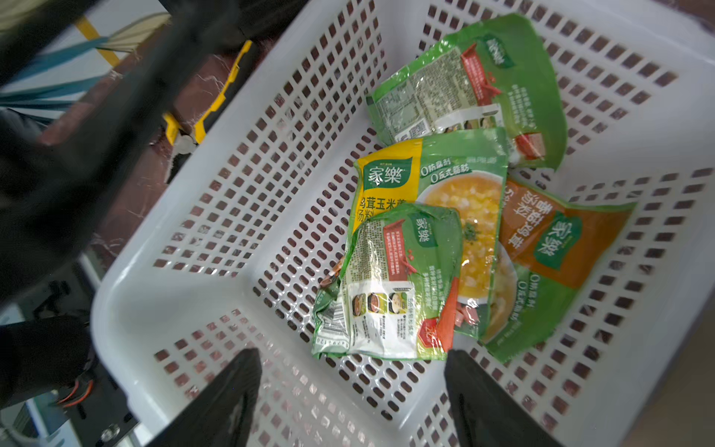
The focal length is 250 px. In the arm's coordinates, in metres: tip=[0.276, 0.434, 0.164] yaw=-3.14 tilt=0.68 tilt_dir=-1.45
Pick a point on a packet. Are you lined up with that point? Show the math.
Packet: at (393, 287)
Going straight down, the gripper lands at: (365, 316)
Gap right in the image ≈ 0.023 m
Gap up in the image ≈ 0.022 m
Image right, in the arm's axes = (cos(yaw), sin(yaw)) = (cos(-3.14), sin(-3.14)) = (-1.000, -0.002)
Image up, in the arm's axes = (-sin(yaw), cos(yaw)) = (0.002, -1.000)
Move = gap right × image right + gap up × image up = 0.023 × (-1.000, -0.002) + 0.022 × (0.002, -1.000) = (-0.023, -0.022) m
Target = tip + move = (0.276, 0.434) + (-0.023, -0.022) = (0.253, 0.412) m
Distance to move = √((-0.023)² + (-0.022)²) = 0.032 m
Lined up (within 0.02 m)? 0.032 ≥ 0.02, so no
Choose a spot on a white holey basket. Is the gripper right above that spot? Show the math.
White holey basket: at (237, 243)
Going straight down, the gripper lands at: (365, 316)
Gap right in the image ≈ -0.114 m
Gap up in the image ≈ 0.056 m
Image right, in the arm's axes = (cos(yaw), sin(yaw)) = (cos(-3.14), sin(-3.14)) = (-1.000, -0.002)
Image up, in the arm's axes = (-sin(yaw), cos(yaw)) = (0.002, -1.000)
Move = gap right × image right + gap up × image up = -0.114 × (-1.000, -0.002) + 0.056 × (0.002, -1.000) = (0.114, -0.056) m
Target = tip + move = (0.276, 0.434) + (0.114, -0.056) = (0.390, 0.378) m
Distance to move = √(0.114² + (-0.056)²) = 0.127 m
Lined up (within 0.02 m)? 0.127 ≥ 0.02, so no
